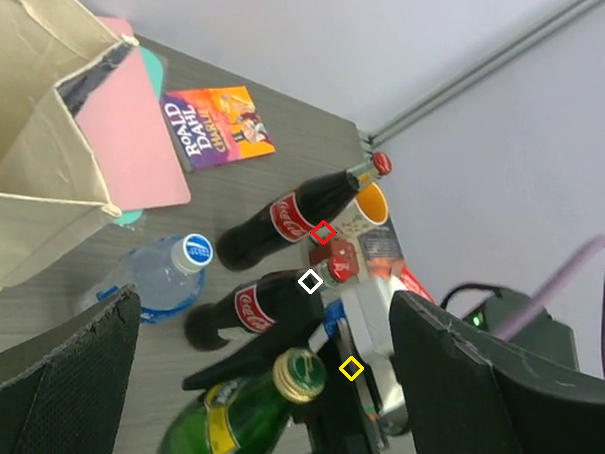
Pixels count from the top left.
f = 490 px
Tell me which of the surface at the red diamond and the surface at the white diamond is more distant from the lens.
The surface at the red diamond
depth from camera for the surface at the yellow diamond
Approximately 28.9 centimeters
